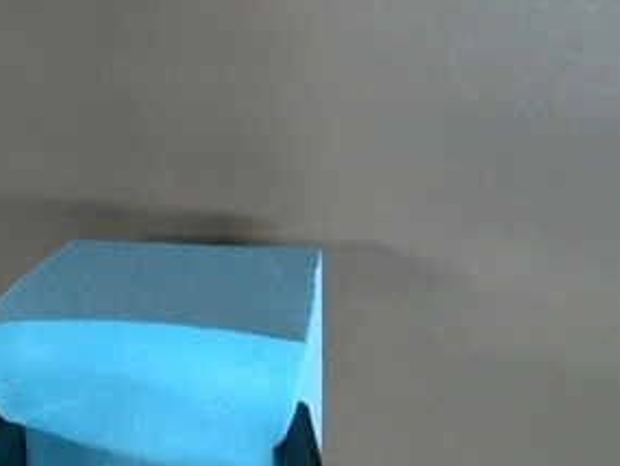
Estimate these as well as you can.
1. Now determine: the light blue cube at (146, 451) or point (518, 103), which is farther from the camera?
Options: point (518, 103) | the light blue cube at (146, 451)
point (518, 103)
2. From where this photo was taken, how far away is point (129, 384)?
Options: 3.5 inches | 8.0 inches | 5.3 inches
5.3 inches
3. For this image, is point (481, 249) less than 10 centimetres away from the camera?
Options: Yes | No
No
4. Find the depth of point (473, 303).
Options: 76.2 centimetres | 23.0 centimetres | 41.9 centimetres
23.0 centimetres
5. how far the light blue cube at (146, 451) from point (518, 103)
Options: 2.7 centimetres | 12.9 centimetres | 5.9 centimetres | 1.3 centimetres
12.9 centimetres
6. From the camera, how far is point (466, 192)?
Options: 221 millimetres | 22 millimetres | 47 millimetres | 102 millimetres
221 millimetres
